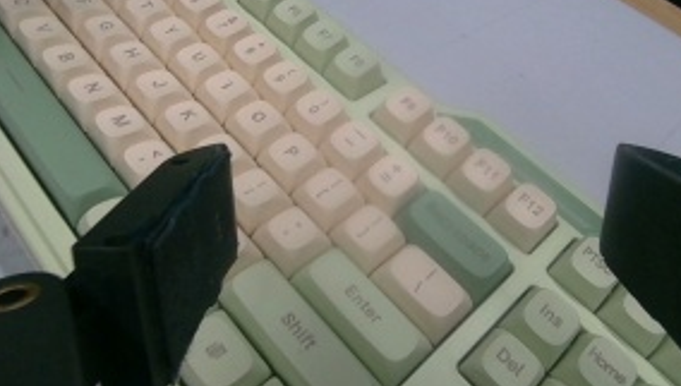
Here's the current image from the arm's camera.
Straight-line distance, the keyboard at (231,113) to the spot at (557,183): 12.0 centimeters.
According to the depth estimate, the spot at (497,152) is 18.8 centimeters from the camera.
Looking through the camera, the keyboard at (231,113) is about 18.5 centimeters away.
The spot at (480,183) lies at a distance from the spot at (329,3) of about 16.7 centimeters.
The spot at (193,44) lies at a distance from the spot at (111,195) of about 7.1 centimeters.
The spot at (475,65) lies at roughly 27.7 centimeters from the camera.
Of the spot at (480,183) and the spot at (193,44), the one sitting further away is the spot at (193,44).
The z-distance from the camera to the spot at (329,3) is 29.0 centimeters.
